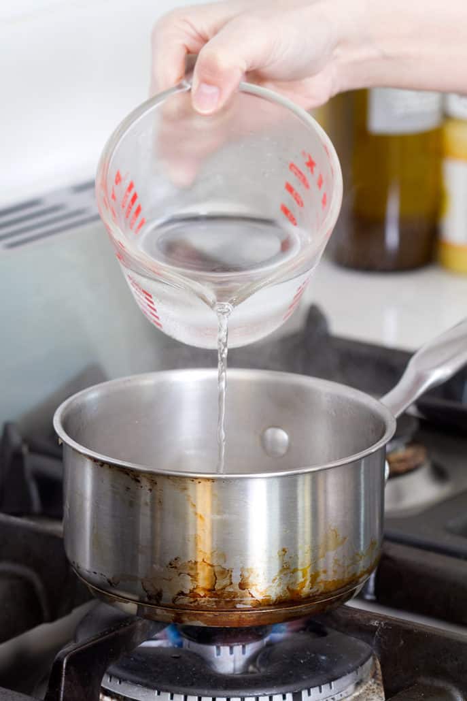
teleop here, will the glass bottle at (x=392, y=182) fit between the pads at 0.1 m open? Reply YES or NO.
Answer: YES
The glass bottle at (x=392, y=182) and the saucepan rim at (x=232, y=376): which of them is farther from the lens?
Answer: The glass bottle sits farther back.
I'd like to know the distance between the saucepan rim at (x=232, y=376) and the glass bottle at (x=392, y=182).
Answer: Looks like 0.532 m.
